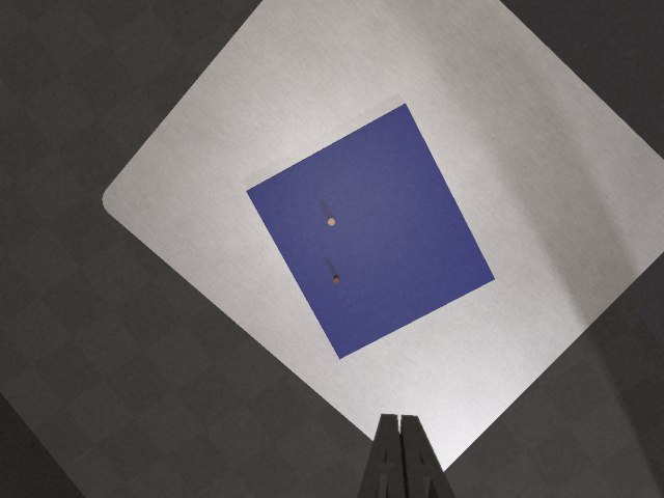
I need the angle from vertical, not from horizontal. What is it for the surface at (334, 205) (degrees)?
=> 90 degrees
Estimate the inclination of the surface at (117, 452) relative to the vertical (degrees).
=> 90 degrees
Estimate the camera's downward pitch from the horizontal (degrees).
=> 83 degrees
